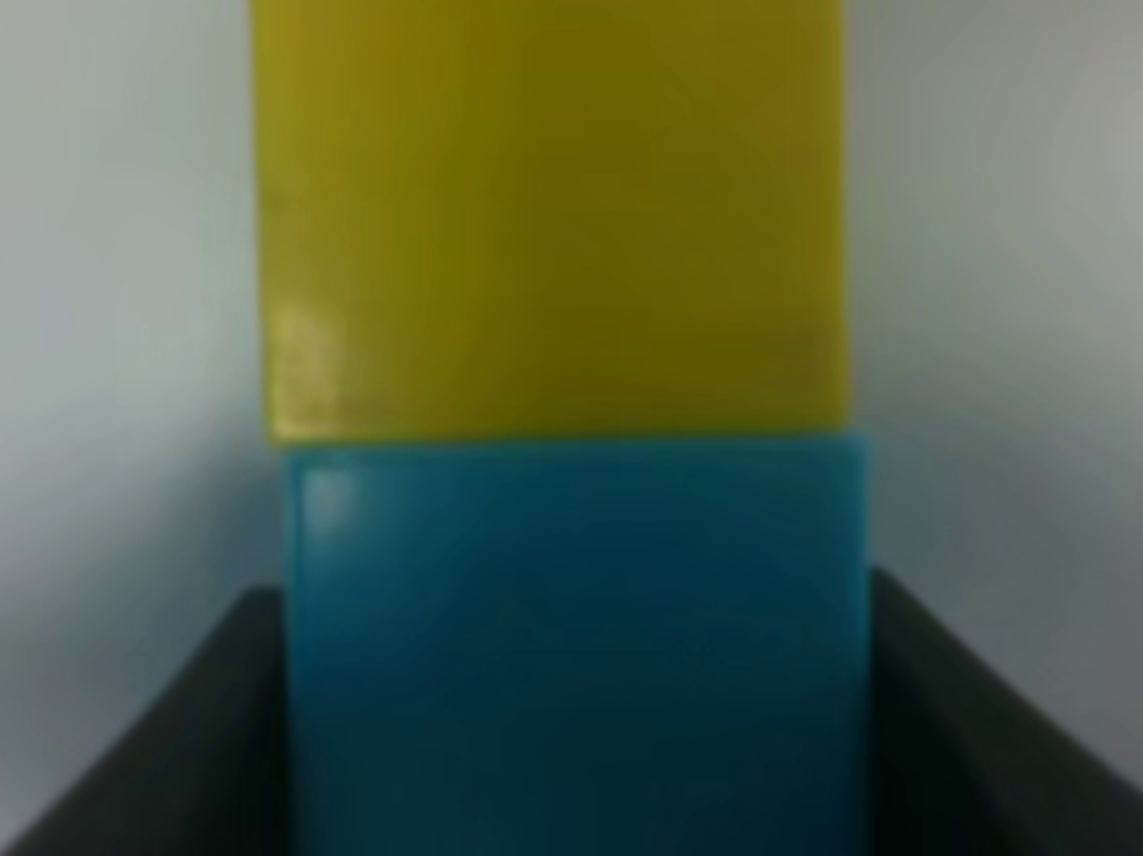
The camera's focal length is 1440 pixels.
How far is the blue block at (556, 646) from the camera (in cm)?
10.9
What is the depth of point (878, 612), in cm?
11.7
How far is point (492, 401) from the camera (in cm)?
11.3
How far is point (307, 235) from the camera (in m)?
0.11
